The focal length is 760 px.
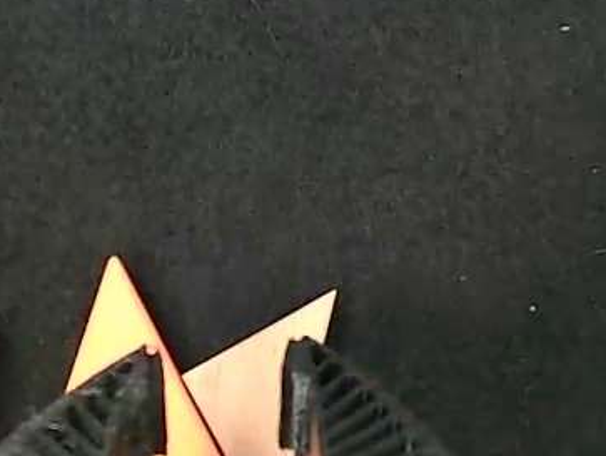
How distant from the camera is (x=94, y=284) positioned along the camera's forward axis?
0.15 m

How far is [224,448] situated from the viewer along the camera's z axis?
0.14m

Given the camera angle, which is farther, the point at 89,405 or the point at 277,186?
the point at 277,186

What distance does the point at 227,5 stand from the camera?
0.16 metres

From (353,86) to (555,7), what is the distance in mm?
47

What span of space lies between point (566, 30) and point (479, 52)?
0.063 feet

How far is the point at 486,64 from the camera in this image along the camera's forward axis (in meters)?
0.17

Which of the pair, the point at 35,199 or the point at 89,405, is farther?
the point at 35,199

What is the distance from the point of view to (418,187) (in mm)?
160

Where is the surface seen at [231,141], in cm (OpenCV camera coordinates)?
(-1.5, -1.8, 15.8)

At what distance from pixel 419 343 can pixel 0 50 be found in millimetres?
106

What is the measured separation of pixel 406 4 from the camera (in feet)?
0.55

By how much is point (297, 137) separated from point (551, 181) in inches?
2.08

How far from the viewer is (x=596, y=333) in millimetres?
158

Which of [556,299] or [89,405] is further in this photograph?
[556,299]

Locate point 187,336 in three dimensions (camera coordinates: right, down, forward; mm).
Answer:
(-23, 22, 149)

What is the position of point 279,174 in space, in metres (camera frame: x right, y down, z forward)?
(-0.005, -0.011, 0.158)

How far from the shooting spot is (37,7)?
15.9cm

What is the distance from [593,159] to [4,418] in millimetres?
130

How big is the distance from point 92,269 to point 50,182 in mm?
20

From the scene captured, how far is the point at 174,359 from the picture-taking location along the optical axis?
0.485 feet
